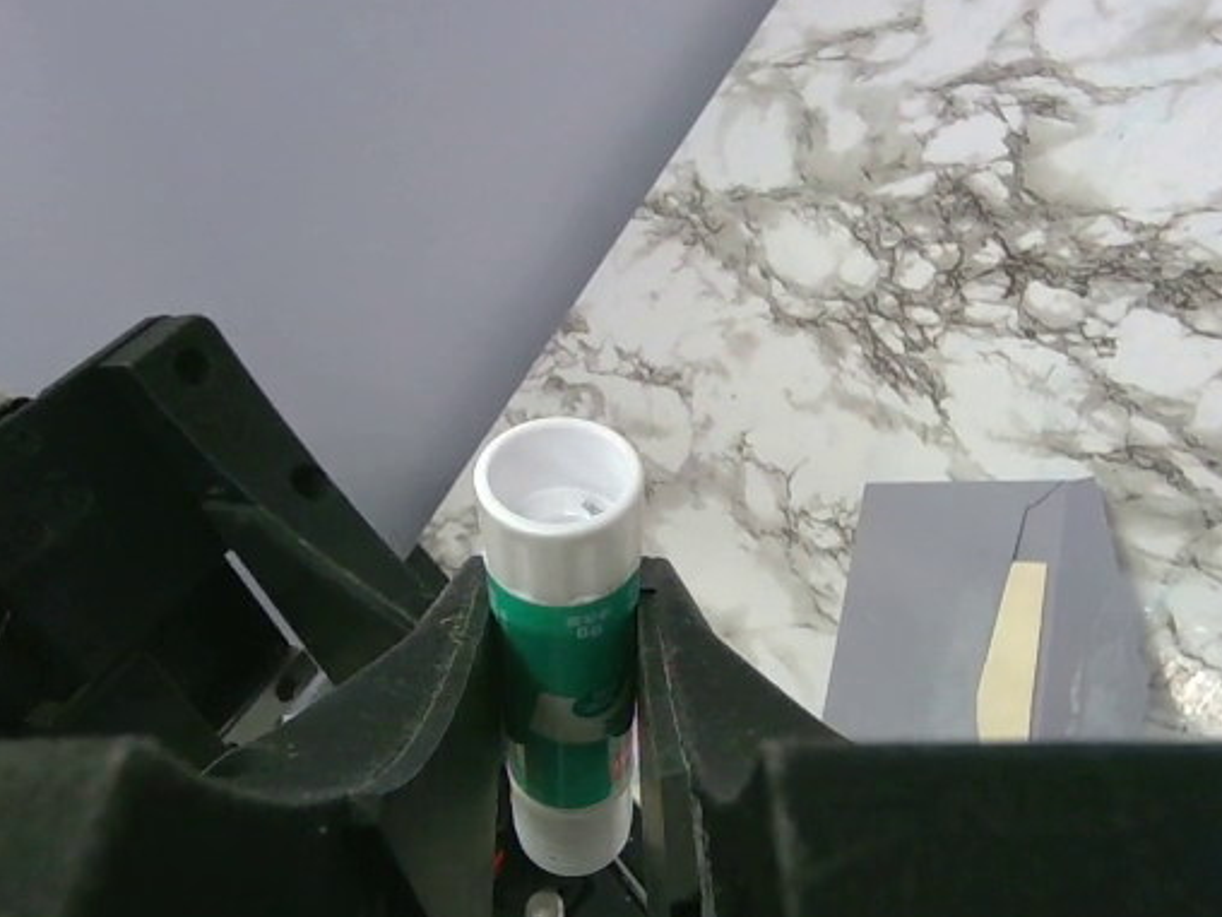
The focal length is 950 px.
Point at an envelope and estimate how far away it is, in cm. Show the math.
Location: (968, 622)
Edges: (843, 610), (1139, 610)
Span in the image = 1139 − 843 = 296 px
True span ≈ 14.6 cm
Distance from the camera = focal length × true span ÷ span in the image = 950 × 14.6 ÷ 296 = 46.9 cm
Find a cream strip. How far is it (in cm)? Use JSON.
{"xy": [1011, 646], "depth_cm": 45.3}
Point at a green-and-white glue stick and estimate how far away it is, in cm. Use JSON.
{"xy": [559, 622], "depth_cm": 11.3}
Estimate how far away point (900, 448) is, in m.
0.539
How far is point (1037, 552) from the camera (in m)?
0.463
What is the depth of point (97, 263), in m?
0.633
